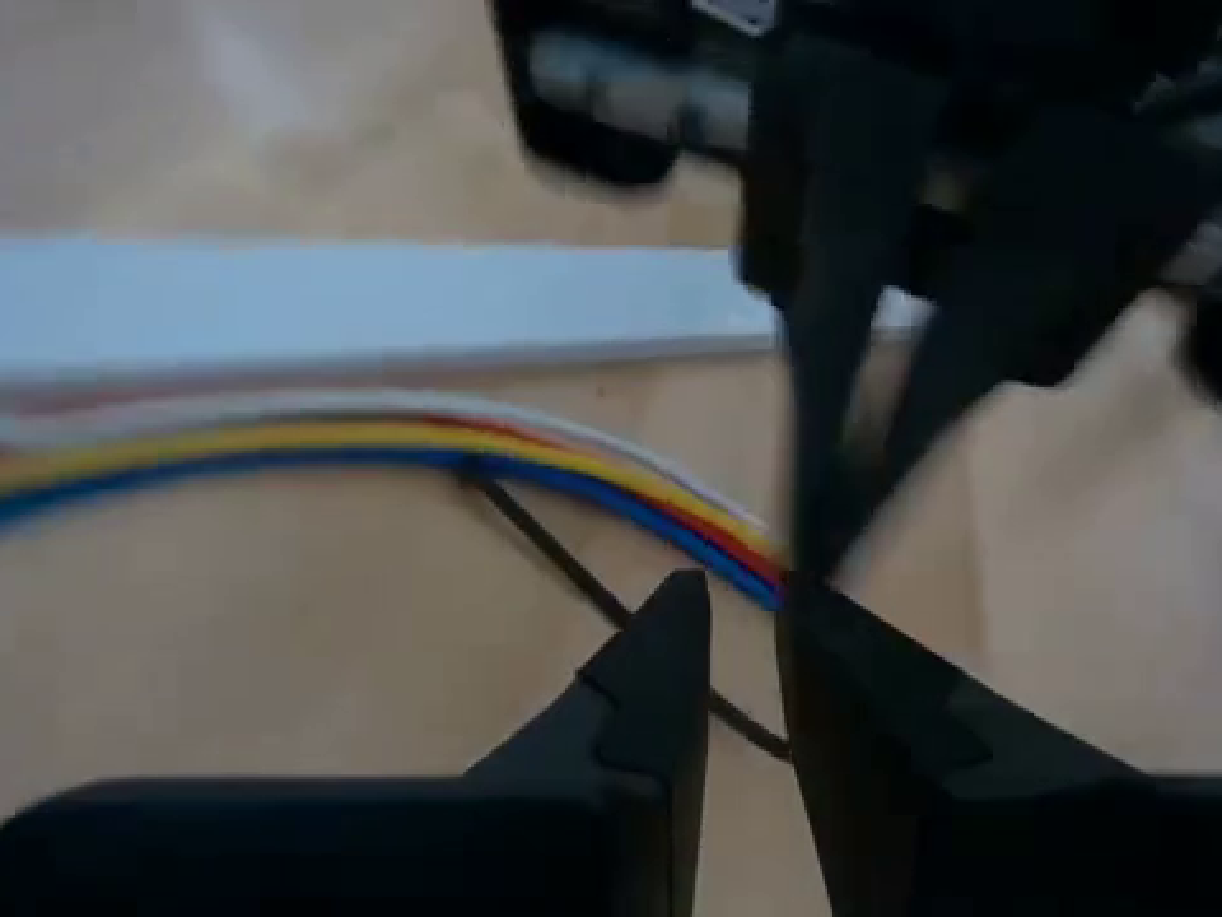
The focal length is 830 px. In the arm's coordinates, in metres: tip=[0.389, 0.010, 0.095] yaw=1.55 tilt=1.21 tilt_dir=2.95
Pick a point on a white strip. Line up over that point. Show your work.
White strip: pixel (75, 314)
Spot straight below the gripper: (538, 866)
Offset right in the picture ≈ -0.137 m
Offset up in the picture ≈ 0.110 m
Picture right, in the arm's axes = (cos(yaw), sin(yaw)) = (cos(1.55), sin(1.55)) = (0.021, 1.000)
Picture up, in the arm's axes = (-sin(yaw), cos(yaw)) = (-1.000, 0.021)
Move = offset right · picture right + offset up · picture up = -0.137 · (0.021, 1.000) + 0.110 · (-1.000, 0.021) = (-0.113, -0.135) m
Goal = tip + move = (0.389, 0.010) + (-0.113, -0.135) = (0.276, -0.125) m
Distance to move = √((-0.113)² + (-0.135)²) = 0.176 m
Lined up already (within 0.02 m)? 0.176 ≥ 0.02, so no
